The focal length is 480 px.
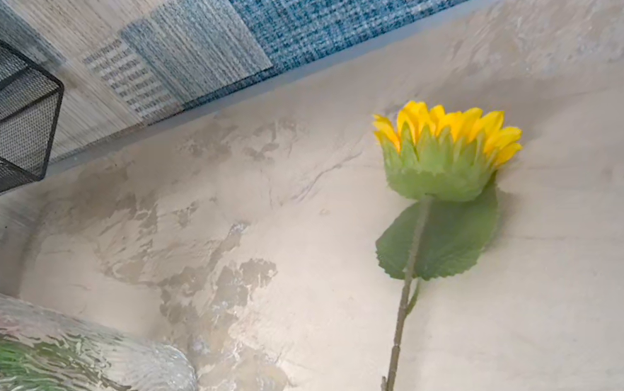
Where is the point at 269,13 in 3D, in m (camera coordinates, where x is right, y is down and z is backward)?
(-0.044, -0.158, -0.465)

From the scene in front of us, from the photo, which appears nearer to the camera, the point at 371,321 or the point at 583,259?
the point at 583,259

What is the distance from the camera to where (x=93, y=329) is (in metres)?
0.310

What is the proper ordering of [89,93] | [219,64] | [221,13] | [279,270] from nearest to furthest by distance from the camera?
[279,270] < [221,13] < [219,64] < [89,93]

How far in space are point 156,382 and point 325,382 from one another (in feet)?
0.408

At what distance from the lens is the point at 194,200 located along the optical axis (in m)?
0.469

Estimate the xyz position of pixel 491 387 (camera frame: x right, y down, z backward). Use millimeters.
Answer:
(97, 101, -278)

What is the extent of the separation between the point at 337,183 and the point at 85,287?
1.010ft

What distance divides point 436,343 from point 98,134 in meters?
0.517

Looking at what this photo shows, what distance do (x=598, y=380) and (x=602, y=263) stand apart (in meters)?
0.059

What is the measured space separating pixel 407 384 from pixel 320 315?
0.247 ft

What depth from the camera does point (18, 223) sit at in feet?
2.105

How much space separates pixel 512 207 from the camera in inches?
12.68

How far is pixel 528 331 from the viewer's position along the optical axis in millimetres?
284

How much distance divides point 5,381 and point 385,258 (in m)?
0.248

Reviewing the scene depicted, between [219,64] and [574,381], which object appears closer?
[574,381]

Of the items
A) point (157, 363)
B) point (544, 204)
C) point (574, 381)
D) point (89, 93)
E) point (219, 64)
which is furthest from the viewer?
point (89, 93)

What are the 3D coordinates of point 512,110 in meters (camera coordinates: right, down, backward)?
(0.130, -0.051, -0.354)

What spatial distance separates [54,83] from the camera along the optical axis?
0.537 meters

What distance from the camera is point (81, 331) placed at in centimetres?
29.8

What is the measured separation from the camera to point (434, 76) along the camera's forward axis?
0.400m

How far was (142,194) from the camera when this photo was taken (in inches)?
20.44

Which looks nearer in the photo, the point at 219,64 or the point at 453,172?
the point at 453,172
